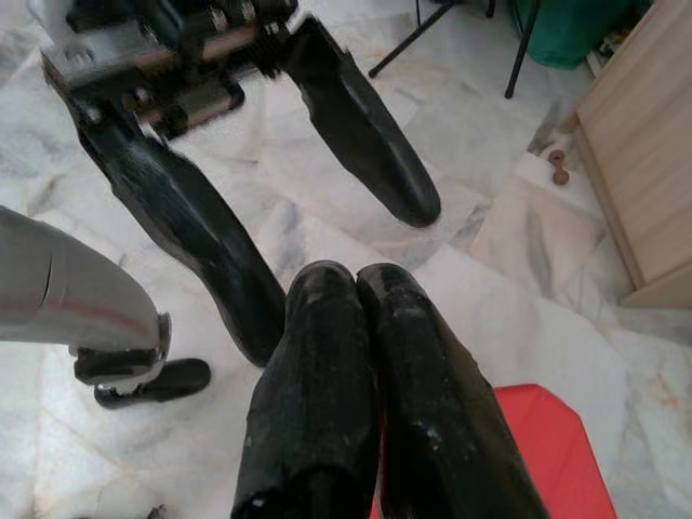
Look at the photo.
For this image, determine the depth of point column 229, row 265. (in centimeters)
11.7 centimeters
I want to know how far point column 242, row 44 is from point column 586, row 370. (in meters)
0.991 meters
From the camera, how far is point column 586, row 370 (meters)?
0.913 meters
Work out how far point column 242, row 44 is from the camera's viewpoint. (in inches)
5.6 inches
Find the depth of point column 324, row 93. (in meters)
0.163 meters
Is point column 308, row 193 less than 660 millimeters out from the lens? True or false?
False
